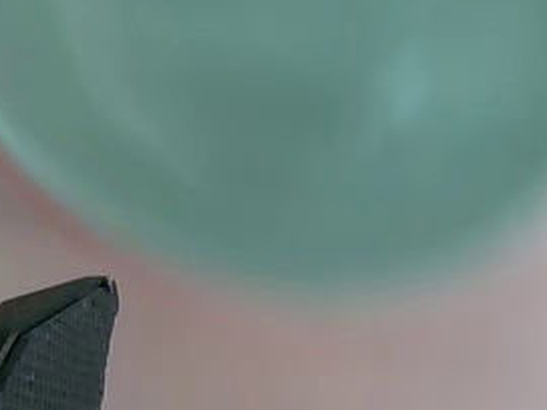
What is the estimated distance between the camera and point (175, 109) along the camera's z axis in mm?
190

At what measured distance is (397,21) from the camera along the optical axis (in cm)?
21.5

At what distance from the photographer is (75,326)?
0.299 ft

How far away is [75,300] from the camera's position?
0.302 feet

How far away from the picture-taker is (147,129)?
18.5 centimetres
